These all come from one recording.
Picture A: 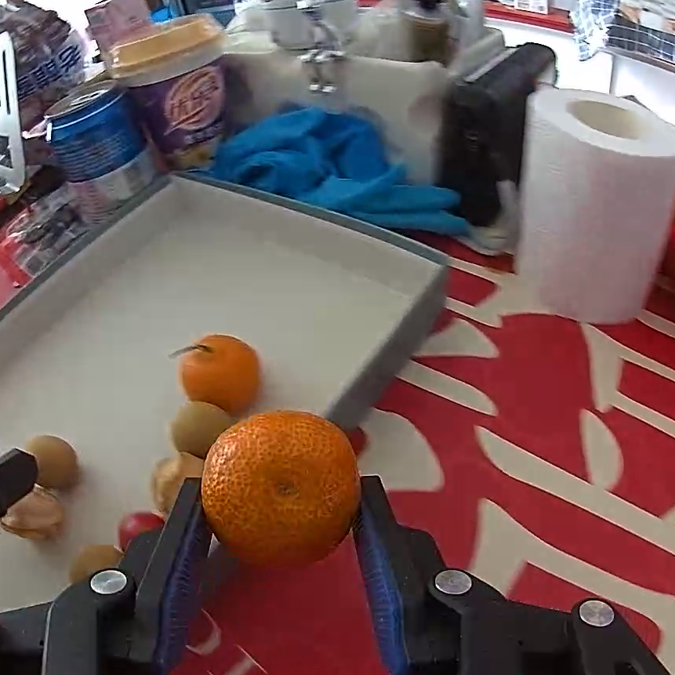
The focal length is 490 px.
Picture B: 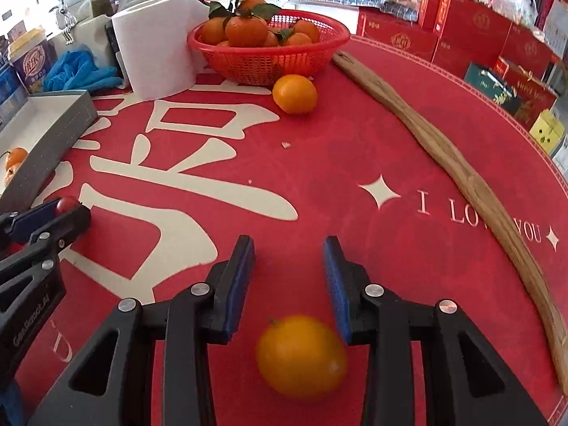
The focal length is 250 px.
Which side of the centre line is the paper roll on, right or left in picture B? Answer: Left
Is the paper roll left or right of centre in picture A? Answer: Right
